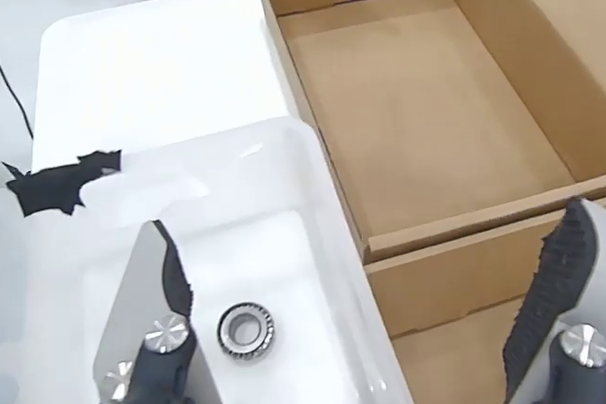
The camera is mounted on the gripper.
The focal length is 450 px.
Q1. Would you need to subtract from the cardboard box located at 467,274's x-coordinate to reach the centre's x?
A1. yes

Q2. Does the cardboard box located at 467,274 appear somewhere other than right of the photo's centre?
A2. no

